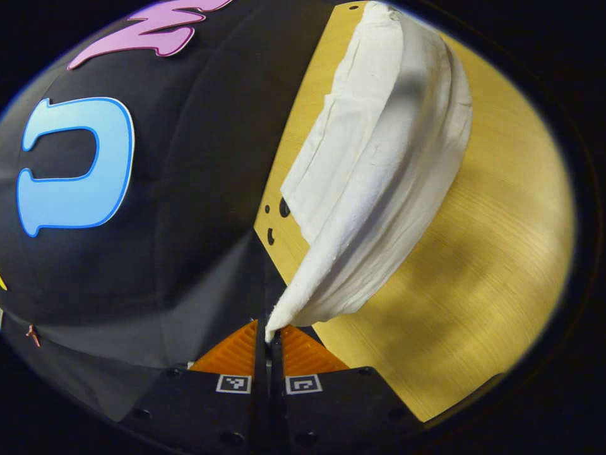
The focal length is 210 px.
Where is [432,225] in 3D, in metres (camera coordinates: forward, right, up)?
(0.200, 0.151, 0.003)

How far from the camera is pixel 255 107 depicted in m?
0.38

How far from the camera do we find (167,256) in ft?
1.40

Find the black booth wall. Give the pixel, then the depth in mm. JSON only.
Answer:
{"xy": [196, 189], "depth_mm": 399}

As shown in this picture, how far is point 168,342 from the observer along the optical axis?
0.41m

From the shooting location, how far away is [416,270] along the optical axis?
8.41 inches

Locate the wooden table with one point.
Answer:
(485, 265)

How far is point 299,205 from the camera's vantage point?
0.41m

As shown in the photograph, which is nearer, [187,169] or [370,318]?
[370,318]

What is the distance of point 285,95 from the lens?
0.40m

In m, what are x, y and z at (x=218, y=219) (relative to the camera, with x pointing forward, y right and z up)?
(0.489, -0.217, 0.024)

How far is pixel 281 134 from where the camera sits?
0.47m

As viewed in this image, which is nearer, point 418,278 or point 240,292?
point 418,278

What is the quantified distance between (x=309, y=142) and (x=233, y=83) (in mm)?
224

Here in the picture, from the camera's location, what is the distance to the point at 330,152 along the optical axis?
33.6 cm

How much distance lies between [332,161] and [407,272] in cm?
23.3

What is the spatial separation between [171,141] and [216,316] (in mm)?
549

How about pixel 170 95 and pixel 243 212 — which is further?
pixel 243 212

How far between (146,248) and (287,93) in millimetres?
558
